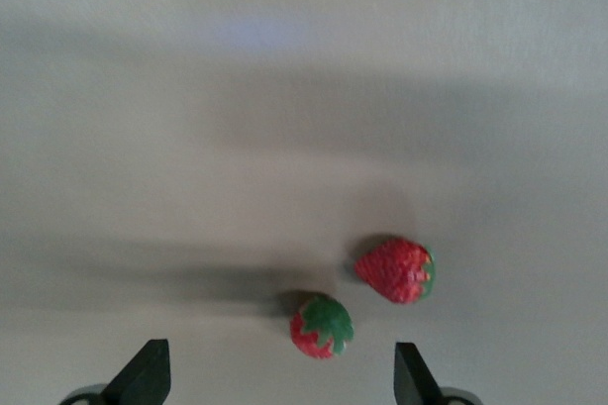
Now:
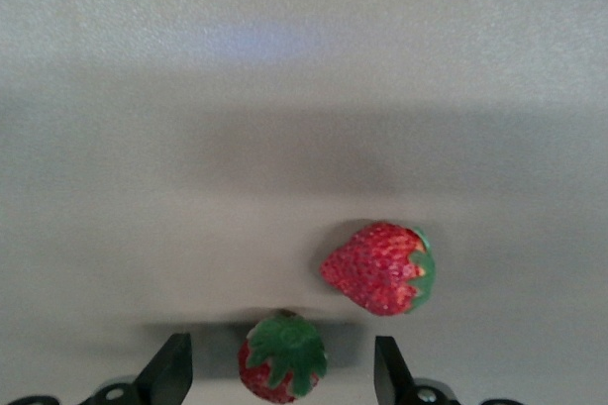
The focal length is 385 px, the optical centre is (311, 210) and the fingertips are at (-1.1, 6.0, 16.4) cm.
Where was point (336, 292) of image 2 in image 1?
[365, 284]
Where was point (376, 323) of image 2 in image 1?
[392, 307]
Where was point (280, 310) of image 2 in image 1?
[320, 294]
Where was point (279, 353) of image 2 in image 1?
[324, 326]
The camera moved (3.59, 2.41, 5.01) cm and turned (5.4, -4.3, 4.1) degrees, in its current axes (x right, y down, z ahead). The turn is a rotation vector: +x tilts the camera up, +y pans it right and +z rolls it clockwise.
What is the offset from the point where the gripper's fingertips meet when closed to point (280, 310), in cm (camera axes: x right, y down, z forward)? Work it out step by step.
Match in image 1: (320, 294)
Lens distortion: small
Corrected for the turn = (320, 294) rotated by (-5.4, 4.3, -4.1) degrees = (357, 332)
Parallax in x = 357 - 280 = 77 px
Pixels from centre = 357 - 311 = 46 px
Depth = (focal length * move right - pixels from centre * move ahead) / parallax = (385 * 3.59 - 46 * 5.01) / 77 = (1382.15 - 230.46) / 77 = 1151.69 / 77 = 15.0 cm
Right of the camera = (x - centre x) * depth / focal length = (280 - 311) * 15.0 / 385 = -1.2 cm
Down from the camera = (y - centre y) * depth / focal length = (310 - 210) * 15.0 / 385 = 3.9 cm
Offset = (right, down, depth) - fingertips = (-1.2, 3.9, 15.0) - (-1.1, 6.0, 16.4) = (-0.1, -2.1, -1.4) cm
Between the fingers? no
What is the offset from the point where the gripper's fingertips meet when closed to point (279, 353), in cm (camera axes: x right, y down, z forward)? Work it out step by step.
Match in image 1: (324, 326)
Lens distortion: small
Corrected for the turn = (324, 326) rotated by (-5.4, 4.3, -4.1) degrees = (364, 365)
Parallax in x = 364 - 279 = 85 px
Pixels from centre = 364 - 311 = 53 px
Depth = (focal length * move right - pixels from centre * move ahead) / parallax = (385 * 3.59 - 53 * 5.01) / 85 = (1382.15 - 265.53) / 85 = 1116.62 / 85 = 13.1 cm
Right of the camera = (x - centre x) * depth / focal length = (279 - 311) * 13.1 / 385 = -1.1 cm
Down from the camera = (y - centre y) * depth / focal length = (353 - 210) * 13.1 / 385 = 4.9 cm
Offset = (right, down, depth) - fingertips = (-1.1, 4.9, 13.1) - (-1.1, 6.0, 16.4) = (0.0, -1.1, -3.3) cm
Between the fingers? maybe
